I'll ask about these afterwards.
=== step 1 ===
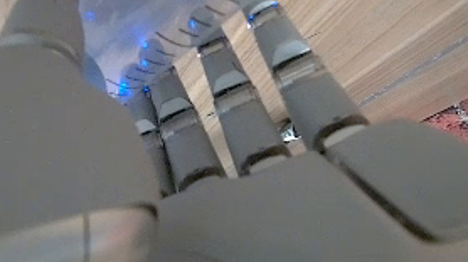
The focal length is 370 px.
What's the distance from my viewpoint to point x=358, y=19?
Measured from the camera, point x=358, y=19 is 275 mm away.
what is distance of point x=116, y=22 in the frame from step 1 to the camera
Point x=116, y=22 in the frame from step 1 is at a depth of 118 mm.
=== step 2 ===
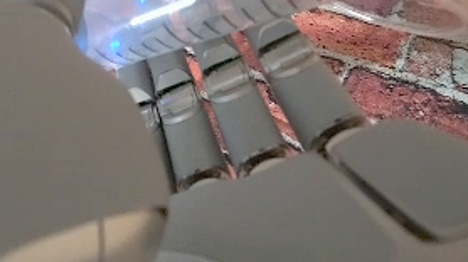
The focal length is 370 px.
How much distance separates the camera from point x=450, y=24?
Relative to the camera, point x=450, y=24 sits at a depth of 559 mm.
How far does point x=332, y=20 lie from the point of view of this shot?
Relative to the camera, point x=332, y=20 sits at a depth of 631 mm.
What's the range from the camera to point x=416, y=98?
The estimated depth of point x=416, y=98 from the camera is 548 mm.
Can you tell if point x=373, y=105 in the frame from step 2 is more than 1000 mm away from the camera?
no
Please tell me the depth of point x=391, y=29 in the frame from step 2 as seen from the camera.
The camera is separated from point x=391, y=29 in the frame from step 2 by 586 mm.
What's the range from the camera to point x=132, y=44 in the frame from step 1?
Looking through the camera, point x=132, y=44 in the frame from step 1 is about 121 mm away.
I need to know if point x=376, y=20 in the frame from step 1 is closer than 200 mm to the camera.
no
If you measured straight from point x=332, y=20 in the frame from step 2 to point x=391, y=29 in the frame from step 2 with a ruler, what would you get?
Straight-line distance, point x=332, y=20 in the frame from step 2 to point x=391, y=29 in the frame from step 2: 85 mm.
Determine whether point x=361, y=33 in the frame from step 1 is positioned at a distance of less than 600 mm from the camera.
yes
